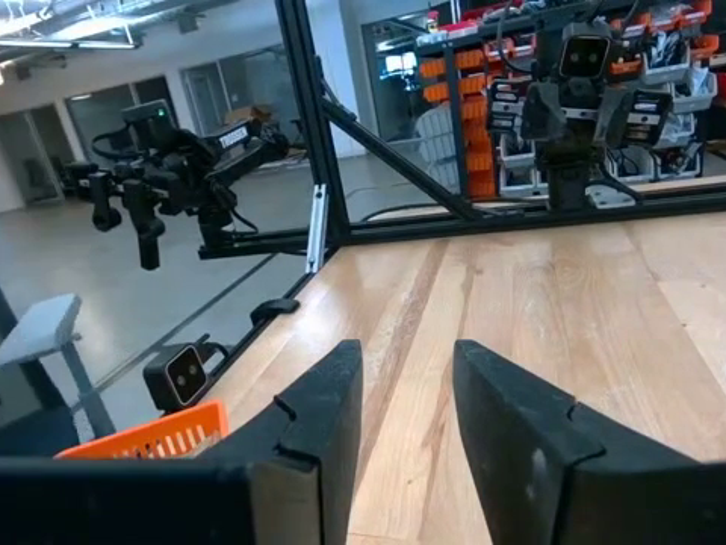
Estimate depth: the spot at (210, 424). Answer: Approximately 33.1 cm.
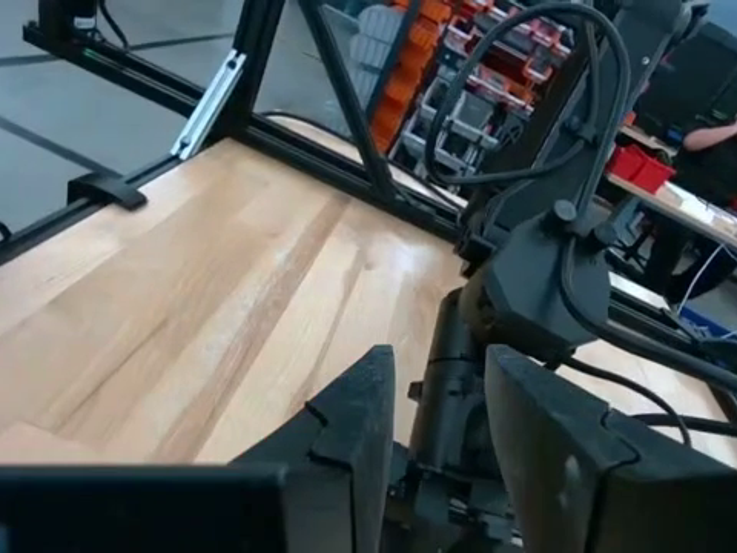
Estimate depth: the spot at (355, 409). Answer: Approximately 7.4 cm.
